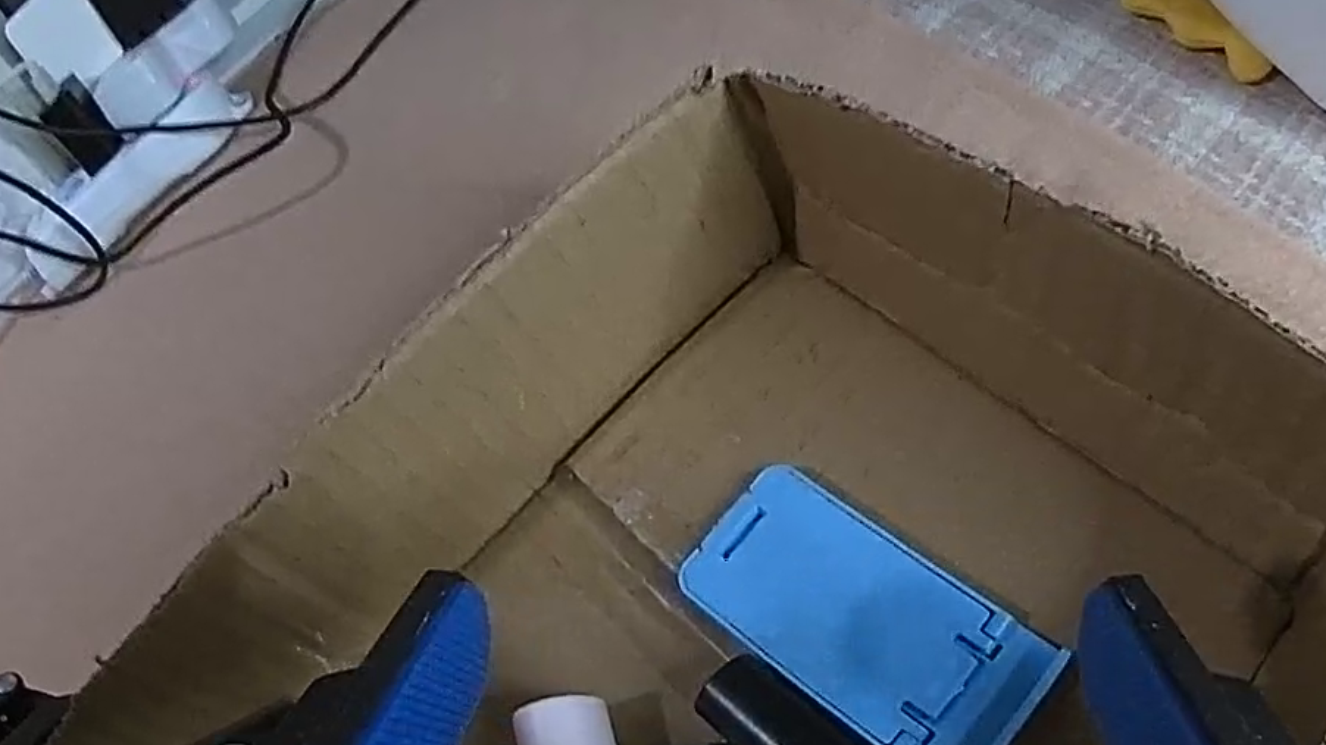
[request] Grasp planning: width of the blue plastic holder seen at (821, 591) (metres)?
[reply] Approx. 0.035 metres
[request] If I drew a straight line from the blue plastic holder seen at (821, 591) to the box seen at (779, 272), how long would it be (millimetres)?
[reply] Approx. 86 millimetres
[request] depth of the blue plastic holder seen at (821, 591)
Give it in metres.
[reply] Approx. 0.177 metres
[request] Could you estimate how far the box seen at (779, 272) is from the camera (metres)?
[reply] Approx. 0.230 metres
